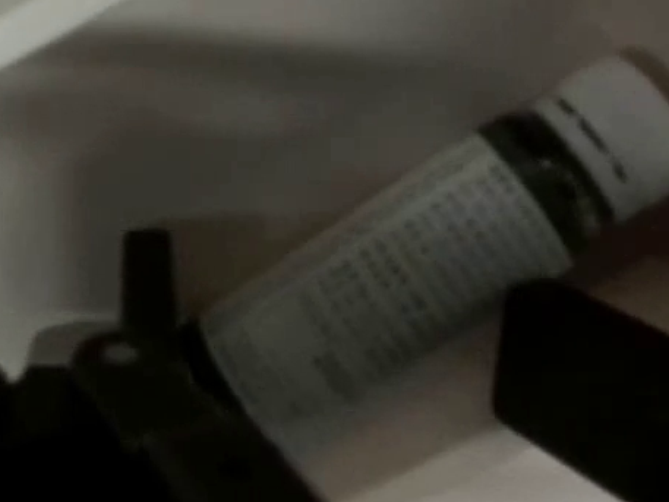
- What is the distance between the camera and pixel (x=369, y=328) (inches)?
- 6.3 in.
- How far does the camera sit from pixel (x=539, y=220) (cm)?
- 16.0 cm.
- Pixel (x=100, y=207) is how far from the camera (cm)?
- 16.0 cm.
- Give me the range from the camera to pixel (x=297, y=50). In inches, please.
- 6.1 in.
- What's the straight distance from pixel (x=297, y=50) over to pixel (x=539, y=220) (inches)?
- 1.7 in.
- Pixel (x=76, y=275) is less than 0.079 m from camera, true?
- No.
